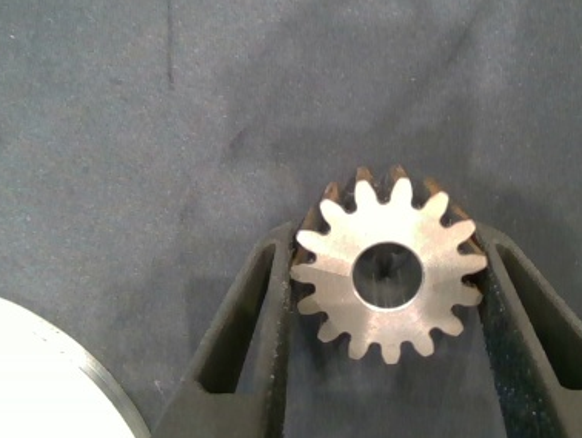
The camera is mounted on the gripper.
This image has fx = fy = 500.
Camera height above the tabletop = 12.6cm
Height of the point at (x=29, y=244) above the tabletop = 0.0cm
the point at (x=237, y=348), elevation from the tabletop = 4.7cm
